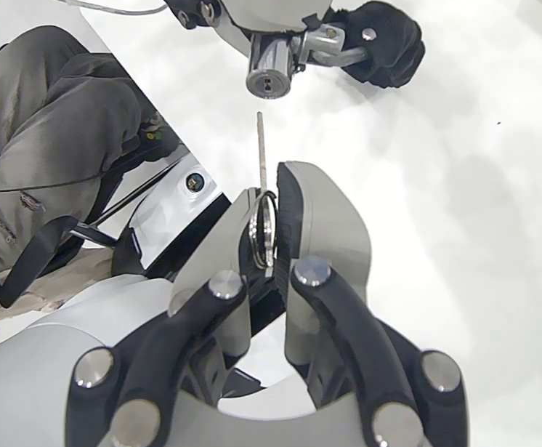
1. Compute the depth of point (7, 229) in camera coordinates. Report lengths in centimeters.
73.8
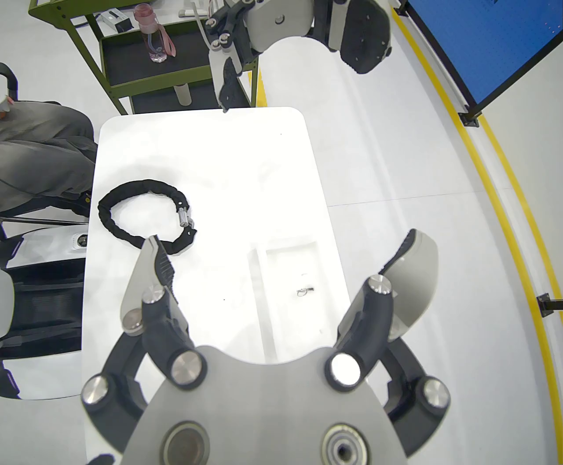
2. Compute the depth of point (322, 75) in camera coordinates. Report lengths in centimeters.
155.3
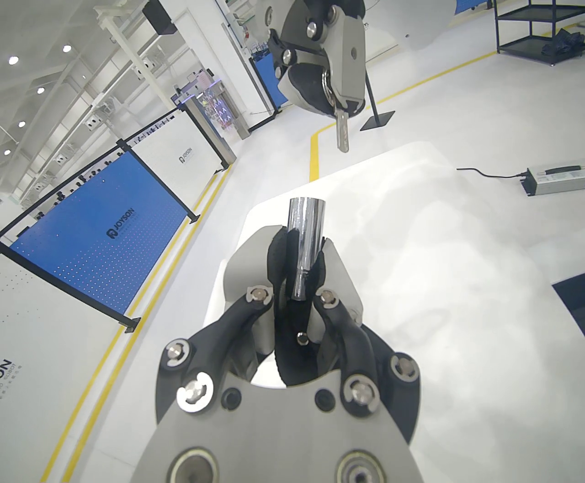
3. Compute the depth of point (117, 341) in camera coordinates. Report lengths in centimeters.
191.7
